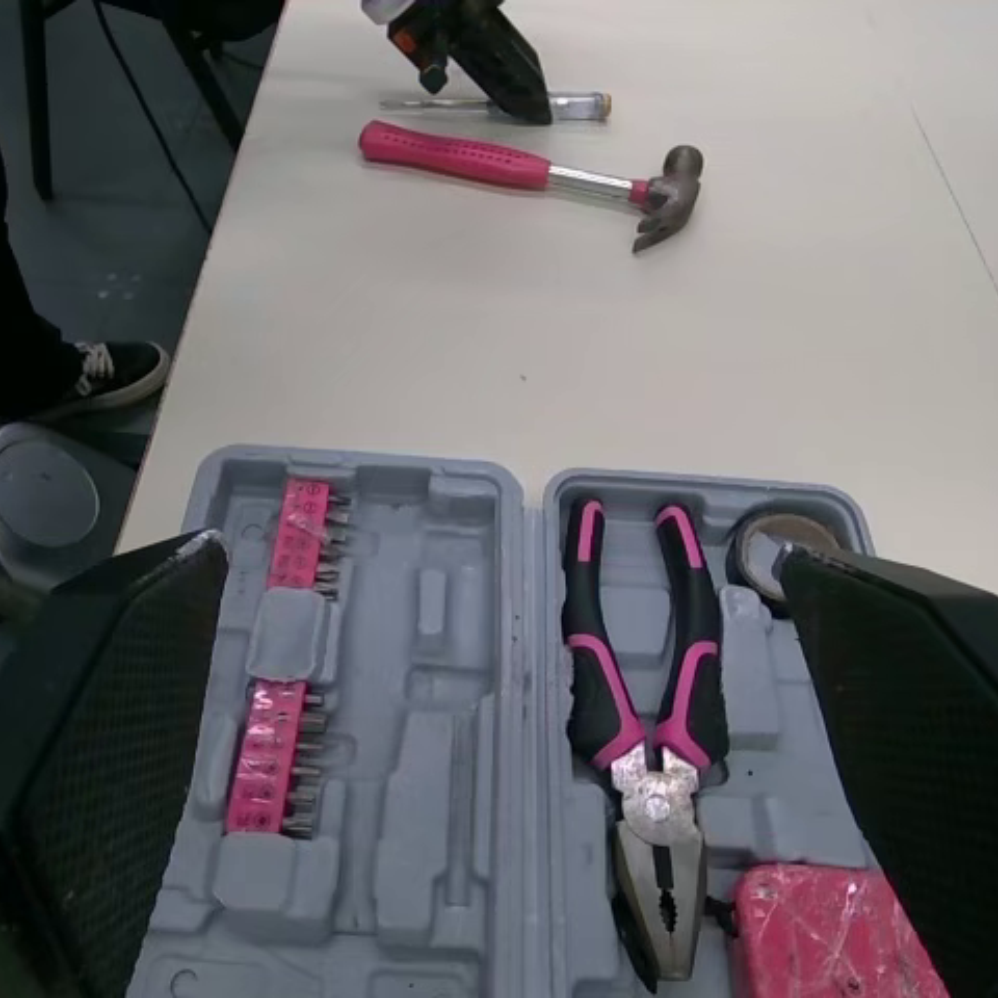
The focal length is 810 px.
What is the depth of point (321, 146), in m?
0.458
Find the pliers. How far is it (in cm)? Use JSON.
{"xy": [655, 768], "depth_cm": 25.6}
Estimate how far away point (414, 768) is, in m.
0.251
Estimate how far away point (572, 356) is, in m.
0.366
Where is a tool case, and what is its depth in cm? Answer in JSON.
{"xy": [448, 874], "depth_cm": 23.6}
